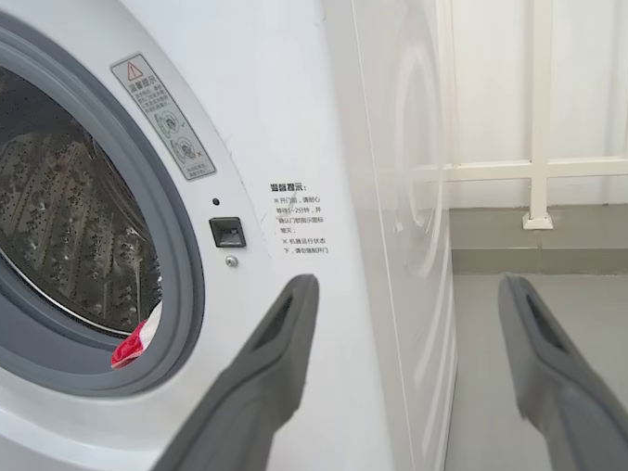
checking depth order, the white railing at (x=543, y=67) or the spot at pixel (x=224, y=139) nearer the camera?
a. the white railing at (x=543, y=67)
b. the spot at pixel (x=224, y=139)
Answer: b.
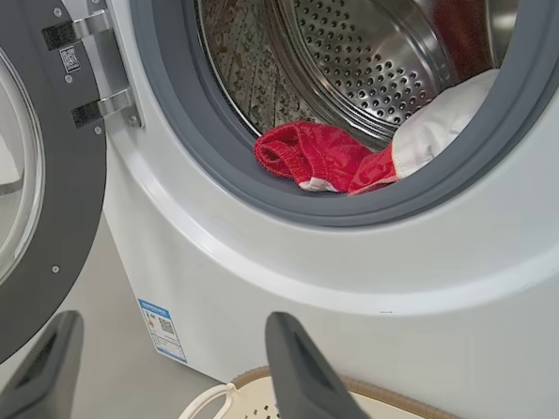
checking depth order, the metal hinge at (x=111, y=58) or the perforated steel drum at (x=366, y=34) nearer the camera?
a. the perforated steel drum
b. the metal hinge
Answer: b.
